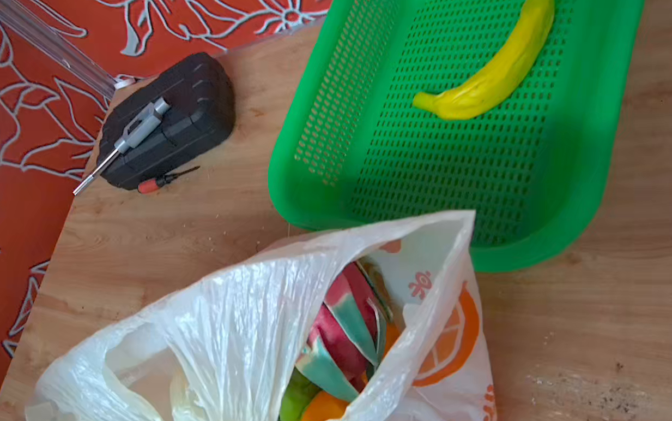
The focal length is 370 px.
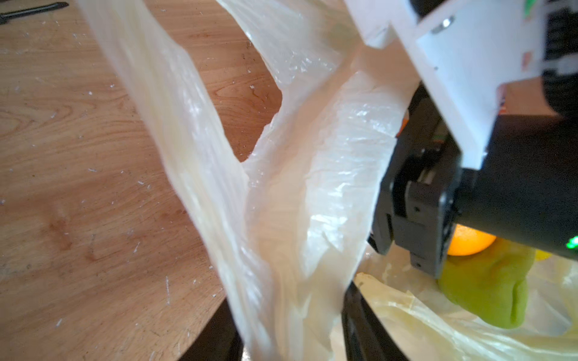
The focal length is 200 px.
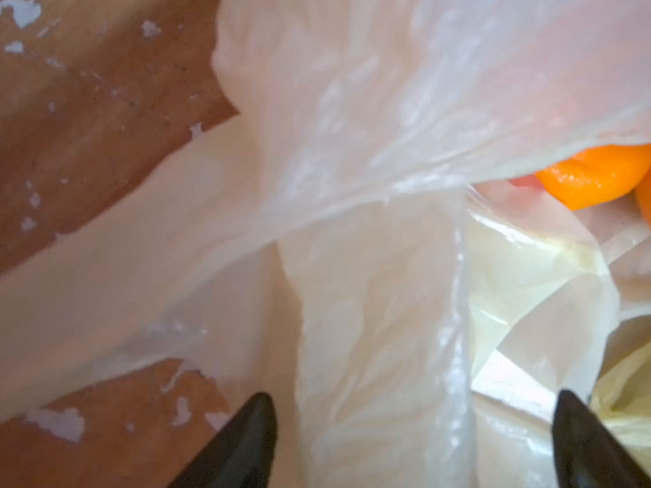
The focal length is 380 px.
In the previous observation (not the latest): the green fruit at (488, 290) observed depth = 16.6 centimetres
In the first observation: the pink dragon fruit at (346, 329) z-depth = 24.9 centimetres
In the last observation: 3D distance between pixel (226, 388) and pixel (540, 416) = 11.9 centimetres
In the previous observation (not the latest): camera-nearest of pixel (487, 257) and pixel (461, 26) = Pixel (461, 26)
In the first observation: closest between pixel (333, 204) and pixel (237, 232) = Pixel (333, 204)
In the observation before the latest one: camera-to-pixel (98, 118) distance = 18.9 centimetres
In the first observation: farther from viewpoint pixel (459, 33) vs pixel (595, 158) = Pixel (459, 33)
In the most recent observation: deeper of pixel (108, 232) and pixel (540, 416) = Pixel (108, 232)
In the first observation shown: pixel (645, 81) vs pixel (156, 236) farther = Pixel (156, 236)
